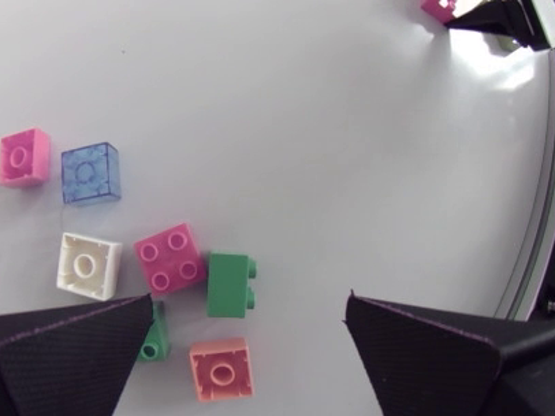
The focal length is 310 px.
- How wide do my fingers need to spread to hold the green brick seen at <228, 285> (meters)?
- 0.020 meters
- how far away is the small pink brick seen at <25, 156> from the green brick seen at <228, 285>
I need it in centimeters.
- 14.3 centimeters
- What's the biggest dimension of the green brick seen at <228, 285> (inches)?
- 1.2 inches
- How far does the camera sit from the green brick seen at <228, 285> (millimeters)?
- 146 millimeters
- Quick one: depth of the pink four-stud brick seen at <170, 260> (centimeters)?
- 15.6 centimeters
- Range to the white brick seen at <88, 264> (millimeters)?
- 158 millimeters
